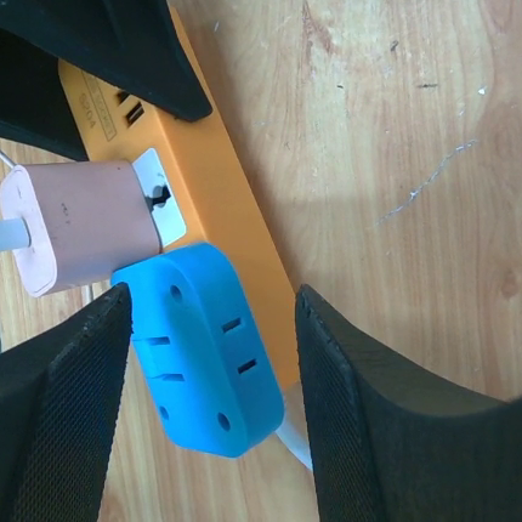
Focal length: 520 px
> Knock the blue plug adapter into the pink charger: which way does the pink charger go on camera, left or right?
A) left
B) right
A
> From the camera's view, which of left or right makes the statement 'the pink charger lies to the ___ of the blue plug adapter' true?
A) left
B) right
A
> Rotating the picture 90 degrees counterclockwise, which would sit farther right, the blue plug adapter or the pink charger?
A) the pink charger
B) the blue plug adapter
B
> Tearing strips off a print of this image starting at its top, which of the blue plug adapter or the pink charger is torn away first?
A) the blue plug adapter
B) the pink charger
B
